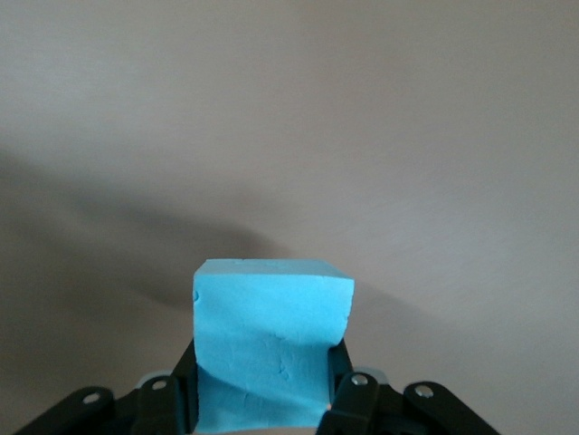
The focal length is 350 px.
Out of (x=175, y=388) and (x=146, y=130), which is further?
(x=146, y=130)

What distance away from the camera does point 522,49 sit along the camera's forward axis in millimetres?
262

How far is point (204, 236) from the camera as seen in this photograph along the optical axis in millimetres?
264

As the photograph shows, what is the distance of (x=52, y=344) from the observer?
0.264m

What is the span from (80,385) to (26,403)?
43 mm

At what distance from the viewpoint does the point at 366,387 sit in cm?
11.0

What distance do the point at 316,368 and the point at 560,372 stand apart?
242mm

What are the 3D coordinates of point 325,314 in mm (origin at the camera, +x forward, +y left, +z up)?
(132, -13, -36)

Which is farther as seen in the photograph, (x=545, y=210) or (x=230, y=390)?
(x=545, y=210)

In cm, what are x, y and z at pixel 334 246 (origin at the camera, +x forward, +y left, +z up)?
(26.4, -3.2, -2.0)

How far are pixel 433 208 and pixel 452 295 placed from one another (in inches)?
2.66

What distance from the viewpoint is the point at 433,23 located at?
0.262 metres

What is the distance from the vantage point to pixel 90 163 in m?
0.264

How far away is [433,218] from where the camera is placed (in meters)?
0.263

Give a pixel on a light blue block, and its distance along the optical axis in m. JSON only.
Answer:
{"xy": [270, 350], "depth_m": 0.130}

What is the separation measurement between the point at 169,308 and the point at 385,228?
0.174 metres

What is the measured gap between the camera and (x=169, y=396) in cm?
10.7

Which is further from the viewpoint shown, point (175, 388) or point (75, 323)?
point (75, 323)
